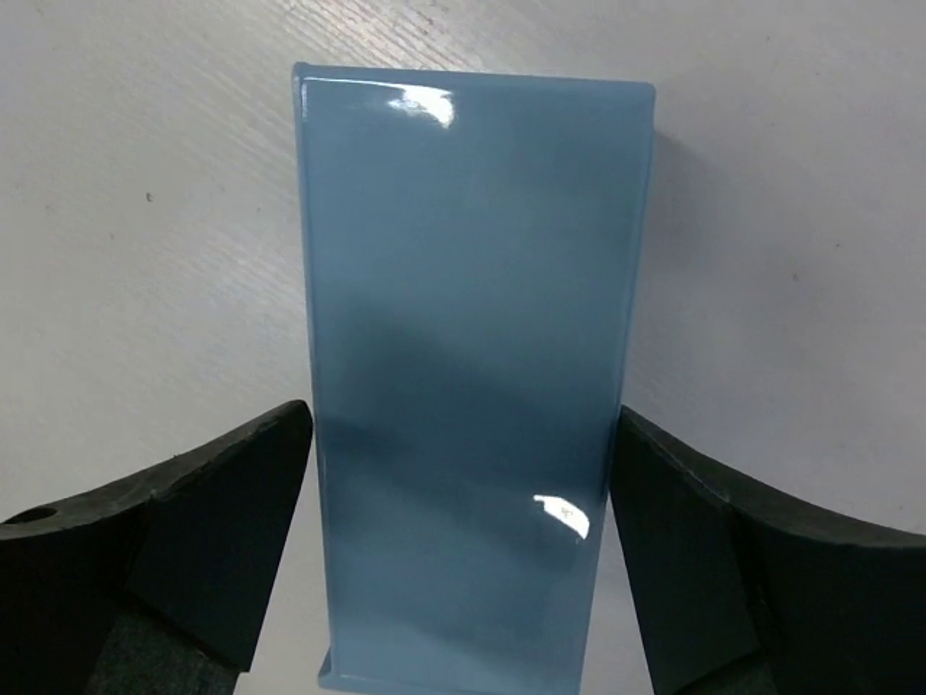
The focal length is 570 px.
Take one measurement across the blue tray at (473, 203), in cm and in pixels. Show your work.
True span ≈ 7.0 cm
Opposite edges: (314, 380), (621, 380)
Apparent span = 621 - 314 = 307 px
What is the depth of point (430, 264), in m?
0.120
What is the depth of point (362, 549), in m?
0.145
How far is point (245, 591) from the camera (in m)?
0.110
